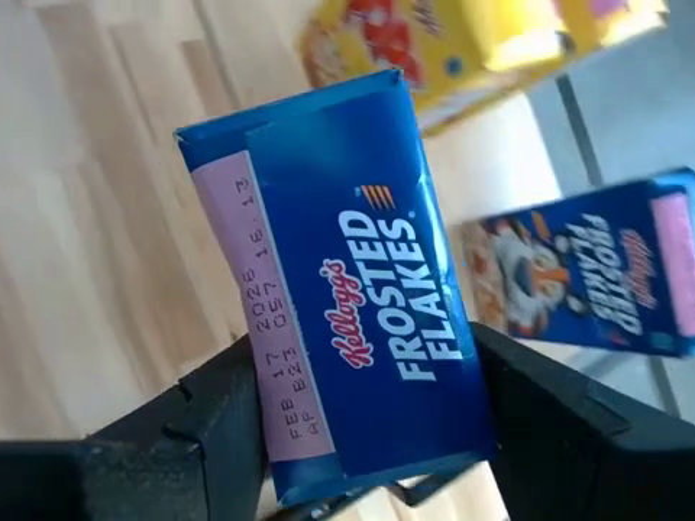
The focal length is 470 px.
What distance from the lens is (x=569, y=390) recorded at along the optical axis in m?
0.07

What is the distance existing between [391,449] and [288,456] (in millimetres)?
19

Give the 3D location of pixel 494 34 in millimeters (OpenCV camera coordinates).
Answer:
(48, -75, 156)

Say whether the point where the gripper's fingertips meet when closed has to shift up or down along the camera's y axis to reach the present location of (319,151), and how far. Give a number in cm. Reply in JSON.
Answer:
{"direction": "up", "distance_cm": 3.7}

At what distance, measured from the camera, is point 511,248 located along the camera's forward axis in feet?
0.84

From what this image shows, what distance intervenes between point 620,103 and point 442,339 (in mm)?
2175

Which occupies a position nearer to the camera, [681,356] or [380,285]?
[380,285]

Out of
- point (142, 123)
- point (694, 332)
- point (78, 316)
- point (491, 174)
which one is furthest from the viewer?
point (142, 123)

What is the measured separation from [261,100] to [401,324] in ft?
0.66

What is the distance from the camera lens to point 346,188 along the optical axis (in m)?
0.08

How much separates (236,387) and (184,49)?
38.1cm

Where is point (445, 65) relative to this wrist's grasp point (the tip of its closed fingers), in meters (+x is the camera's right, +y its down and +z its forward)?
(0.029, -0.090, 0.063)

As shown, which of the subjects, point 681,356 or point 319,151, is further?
point 681,356

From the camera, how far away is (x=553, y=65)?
203 mm

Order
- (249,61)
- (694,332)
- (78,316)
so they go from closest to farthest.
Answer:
1. (694,332)
2. (249,61)
3. (78,316)

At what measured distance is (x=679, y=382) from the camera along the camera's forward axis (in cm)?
193.1

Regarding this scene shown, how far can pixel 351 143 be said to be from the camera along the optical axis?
0.264ft

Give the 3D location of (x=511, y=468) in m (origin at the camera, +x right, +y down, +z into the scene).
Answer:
(0.028, 0.036, 0.082)

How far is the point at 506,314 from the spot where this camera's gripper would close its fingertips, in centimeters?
18.4

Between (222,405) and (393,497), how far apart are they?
15.72 inches

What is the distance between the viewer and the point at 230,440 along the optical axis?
71 mm

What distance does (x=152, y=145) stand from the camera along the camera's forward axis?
365mm

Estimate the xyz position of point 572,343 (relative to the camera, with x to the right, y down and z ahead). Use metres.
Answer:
(0.110, 0.041, 0.234)

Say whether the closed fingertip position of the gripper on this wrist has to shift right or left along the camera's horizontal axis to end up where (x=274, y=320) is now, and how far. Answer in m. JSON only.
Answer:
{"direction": "left", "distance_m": 0.020}

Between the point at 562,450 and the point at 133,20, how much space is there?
0.42m

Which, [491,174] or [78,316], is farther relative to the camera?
[78,316]

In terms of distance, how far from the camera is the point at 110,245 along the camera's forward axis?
348 millimetres
